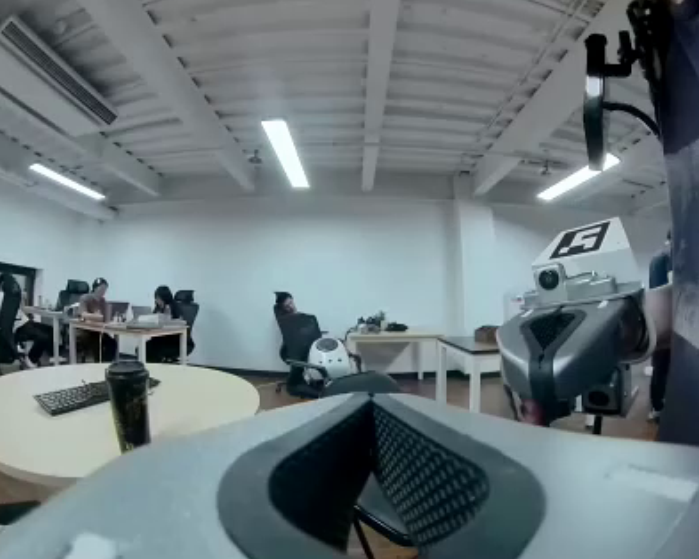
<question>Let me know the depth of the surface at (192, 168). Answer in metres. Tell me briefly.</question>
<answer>Depth: 3.51 m.</answer>
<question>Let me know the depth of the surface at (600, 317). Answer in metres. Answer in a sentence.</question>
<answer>It's 0.13 m away.</answer>
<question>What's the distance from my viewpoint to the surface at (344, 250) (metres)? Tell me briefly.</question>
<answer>Roughly 3.66 m from the viewpoint.</answer>
